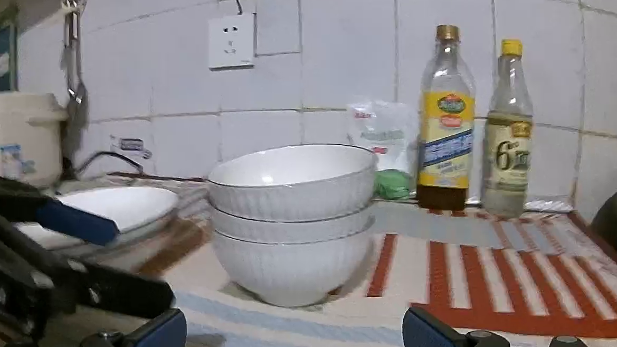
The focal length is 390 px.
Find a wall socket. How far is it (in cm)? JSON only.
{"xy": [230, 34], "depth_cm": 61.0}
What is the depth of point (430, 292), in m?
0.291
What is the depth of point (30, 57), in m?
0.781
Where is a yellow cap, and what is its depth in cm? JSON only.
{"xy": [511, 46], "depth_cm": 44.1}
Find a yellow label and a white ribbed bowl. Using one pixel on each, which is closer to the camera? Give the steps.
Yellow label: at (447, 112), depth ≈ 48.7 cm
White ribbed bowl: at (300, 170), depth ≈ 32.6 cm
Depths: 32.6 < 48.7
Answer: white ribbed bowl
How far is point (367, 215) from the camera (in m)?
0.255
